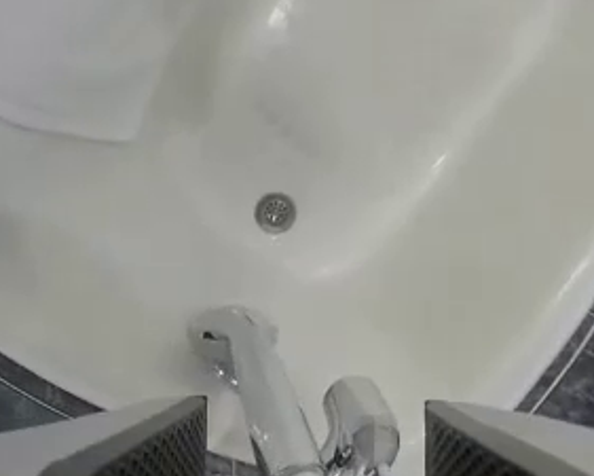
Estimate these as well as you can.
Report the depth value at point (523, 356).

Approximately 32.6 cm.

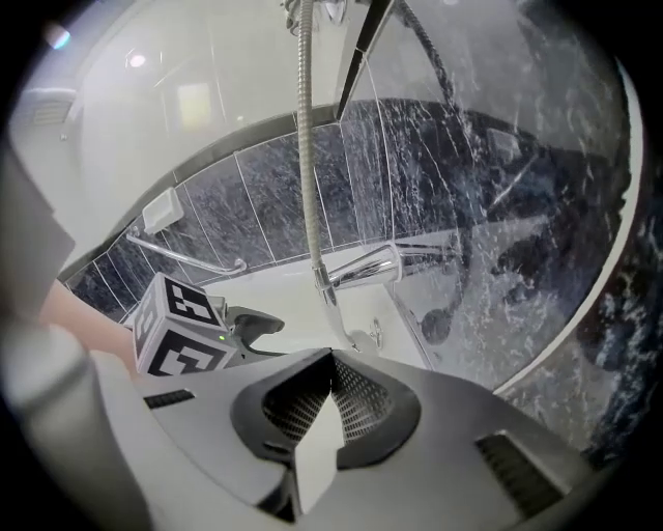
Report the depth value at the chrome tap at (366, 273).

Approximately 26.9 cm.

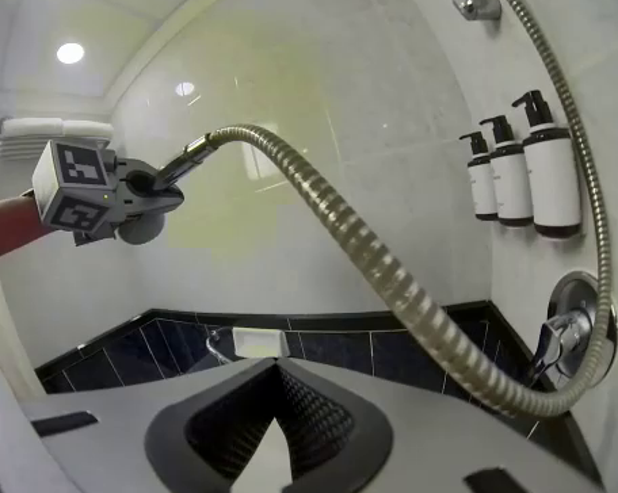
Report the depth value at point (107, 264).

Approximately 75.6 cm.

